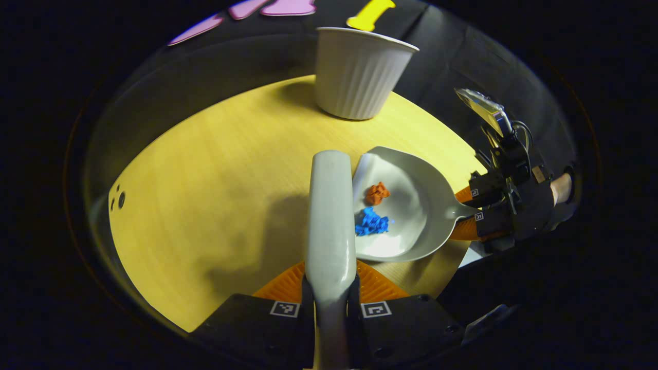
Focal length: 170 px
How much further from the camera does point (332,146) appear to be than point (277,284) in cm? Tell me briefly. Just about 17.6cm.
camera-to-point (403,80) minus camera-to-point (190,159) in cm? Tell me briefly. Around 21.1cm, I think.
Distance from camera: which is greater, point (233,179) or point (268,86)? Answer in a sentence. My answer is point (268,86).
